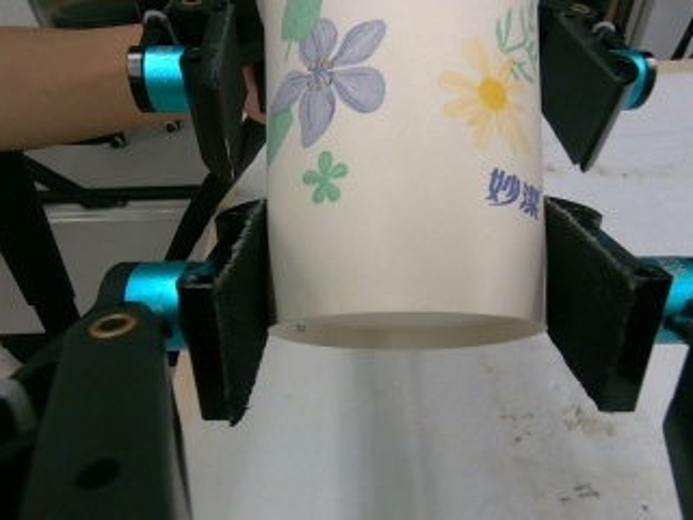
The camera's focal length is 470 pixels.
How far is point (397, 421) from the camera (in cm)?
20.9
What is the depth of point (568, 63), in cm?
13.1
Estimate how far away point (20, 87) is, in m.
0.30
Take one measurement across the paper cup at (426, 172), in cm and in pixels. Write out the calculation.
Real span ≈ 4.6 cm
Edge pixels: (269, 175), (540, 171)
Span in the image = √((540 - 269)² + (175 - 171)²) = 271 px
